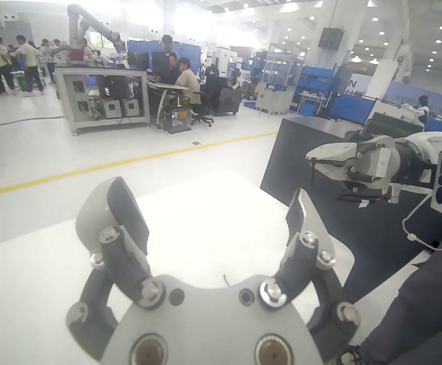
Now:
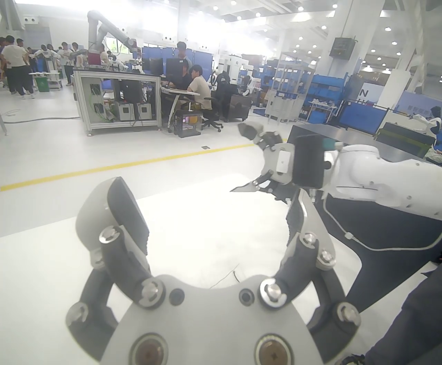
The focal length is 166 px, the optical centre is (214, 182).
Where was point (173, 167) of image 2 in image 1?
[164, 165]
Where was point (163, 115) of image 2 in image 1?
[152, 111]
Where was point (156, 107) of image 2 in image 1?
[143, 103]
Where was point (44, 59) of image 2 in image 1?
[25, 57]
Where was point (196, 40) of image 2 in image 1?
[183, 33]
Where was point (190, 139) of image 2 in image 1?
[181, 135]
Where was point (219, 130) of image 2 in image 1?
[210, 124]
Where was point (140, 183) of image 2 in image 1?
[130, 182]
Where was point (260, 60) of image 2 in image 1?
[249, 52]
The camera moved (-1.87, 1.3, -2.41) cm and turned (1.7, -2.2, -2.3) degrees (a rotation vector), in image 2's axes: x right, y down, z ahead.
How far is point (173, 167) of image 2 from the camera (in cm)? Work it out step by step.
Same point in image 1: (164, 165)
Lens distortion: small
Without the rotation = (164, 165) rotated by (-1.7, 2.2, 2.3) degrees = (172, 168)
Shift in x = 172 - 173 = -1 px, too small to triangulate
Depth by eye ≈ 214.3 cm
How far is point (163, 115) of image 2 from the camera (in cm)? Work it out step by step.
Same point in image 1: (152, 111)
Lens distortion: small
Without the rotation = (152, 111) rotated by (-1.7, 2.2, 2.3) degrees = (163, 115)
Shift in x = 163 - 163 = 0 px, too small to triangulate
Depth by eye ≈ 322.8 cm
